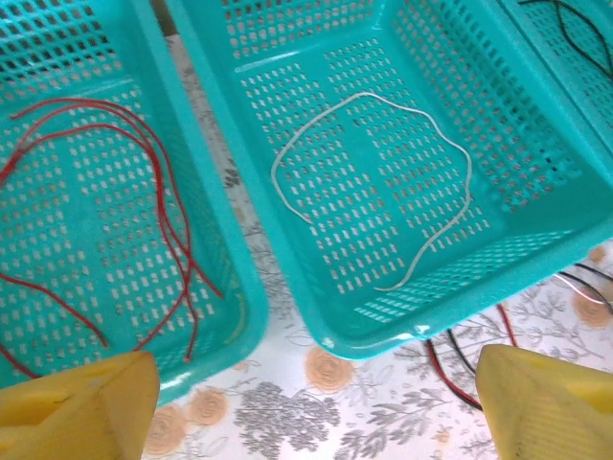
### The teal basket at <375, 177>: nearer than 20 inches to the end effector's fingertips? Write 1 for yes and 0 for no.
1

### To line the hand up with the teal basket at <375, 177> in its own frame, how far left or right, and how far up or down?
2.5 inches to the right, 1.8 inches down

